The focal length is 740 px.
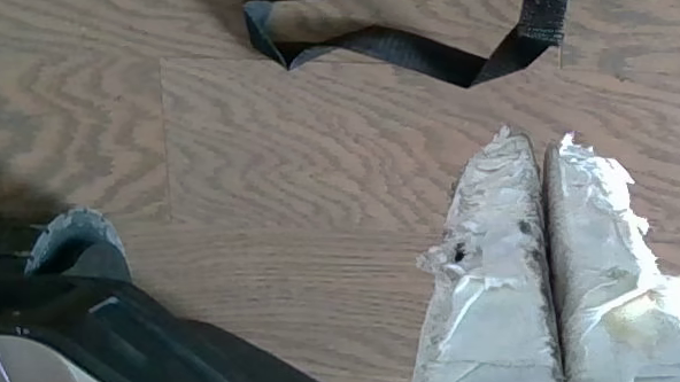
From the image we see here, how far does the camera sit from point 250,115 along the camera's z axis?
0.587 m

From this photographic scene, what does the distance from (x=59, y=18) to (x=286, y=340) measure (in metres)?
0.302

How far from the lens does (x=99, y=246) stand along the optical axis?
59.3 centimetres

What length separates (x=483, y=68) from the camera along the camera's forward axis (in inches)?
20.01

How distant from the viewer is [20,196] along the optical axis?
64.5 cm

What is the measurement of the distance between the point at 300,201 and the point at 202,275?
4.14 inches

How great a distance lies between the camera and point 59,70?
2.012 ft

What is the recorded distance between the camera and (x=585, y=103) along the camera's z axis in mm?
527

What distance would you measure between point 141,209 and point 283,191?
11.7 cm

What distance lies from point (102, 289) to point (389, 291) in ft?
0.788

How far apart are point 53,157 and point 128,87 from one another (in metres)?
0.087

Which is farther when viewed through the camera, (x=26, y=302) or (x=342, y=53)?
(x=342, y=53)

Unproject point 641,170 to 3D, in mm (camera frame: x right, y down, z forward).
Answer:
(226, -16, 528)

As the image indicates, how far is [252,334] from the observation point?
62.8 centimetres

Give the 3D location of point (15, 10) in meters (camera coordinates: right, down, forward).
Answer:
(-0.240, -0.135, 0.610)

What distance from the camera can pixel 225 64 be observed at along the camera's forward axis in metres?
0.582

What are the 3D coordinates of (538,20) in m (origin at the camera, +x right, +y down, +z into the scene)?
(0.112, -0.097, 0.408)

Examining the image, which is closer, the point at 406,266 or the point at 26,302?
the point at 26,302

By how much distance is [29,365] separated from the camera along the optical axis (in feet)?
1.212

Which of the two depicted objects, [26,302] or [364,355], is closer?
[26,302]

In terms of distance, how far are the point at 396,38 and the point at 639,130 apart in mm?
191
